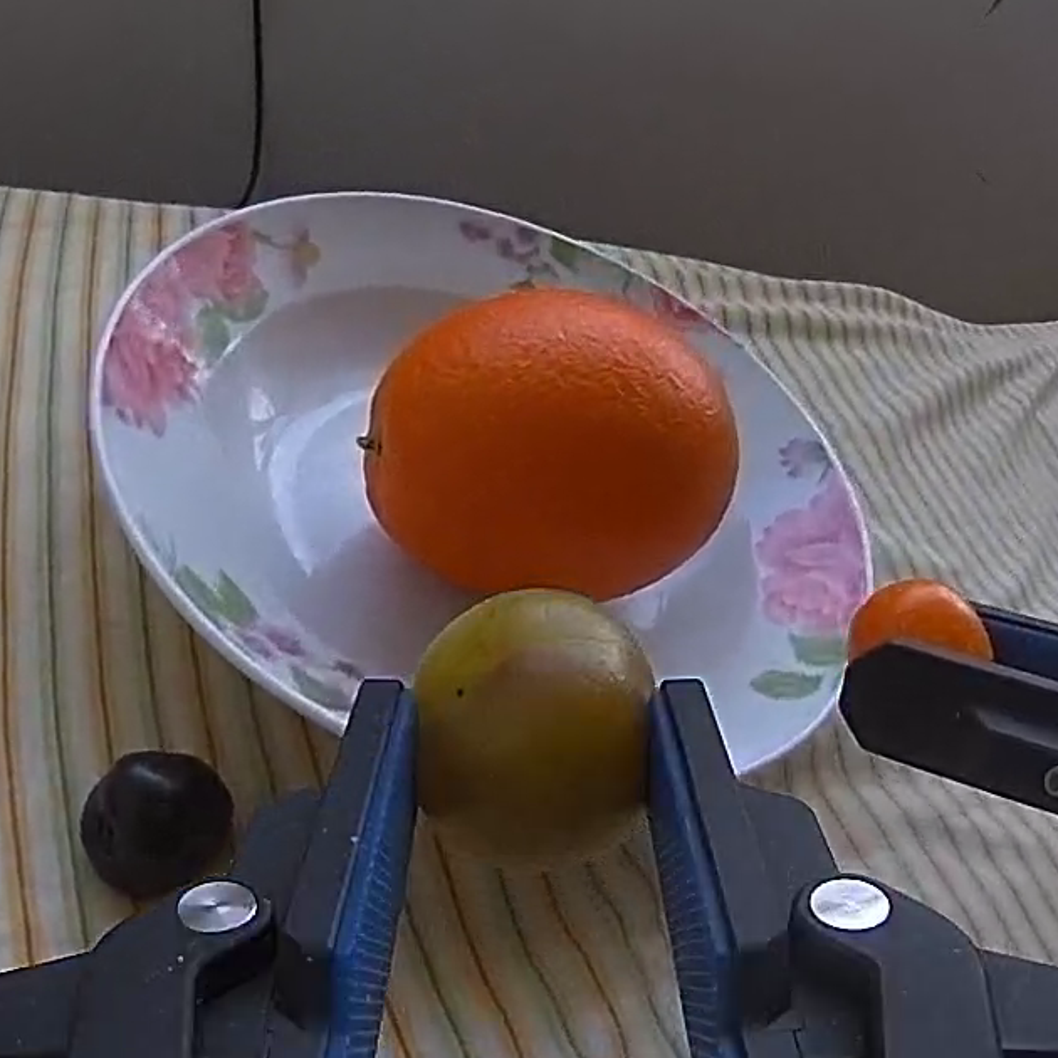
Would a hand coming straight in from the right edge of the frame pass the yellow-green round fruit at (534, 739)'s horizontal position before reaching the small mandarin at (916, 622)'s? No
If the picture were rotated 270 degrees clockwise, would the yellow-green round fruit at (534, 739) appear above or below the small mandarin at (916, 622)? Below
